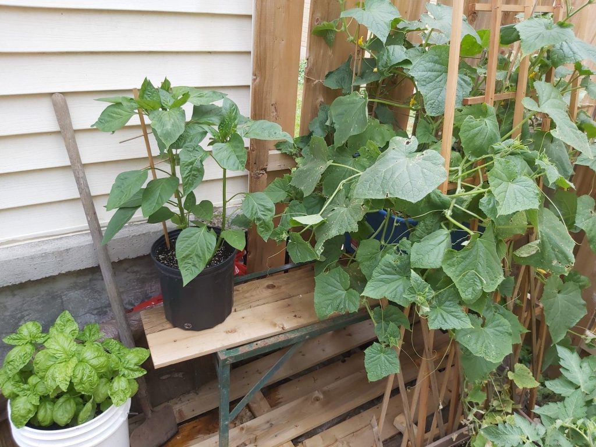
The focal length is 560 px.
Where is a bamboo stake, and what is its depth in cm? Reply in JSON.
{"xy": [150, 159], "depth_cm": 170.0}
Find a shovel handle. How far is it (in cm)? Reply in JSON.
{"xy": [97, 233], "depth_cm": 177.8}
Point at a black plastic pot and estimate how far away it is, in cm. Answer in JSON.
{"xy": [197, 292], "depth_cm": 164.1}
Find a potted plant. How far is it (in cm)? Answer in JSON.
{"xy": [178, 198], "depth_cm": 167.2}
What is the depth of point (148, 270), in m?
2.04
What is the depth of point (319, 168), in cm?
171.4
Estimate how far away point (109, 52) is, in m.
1.67
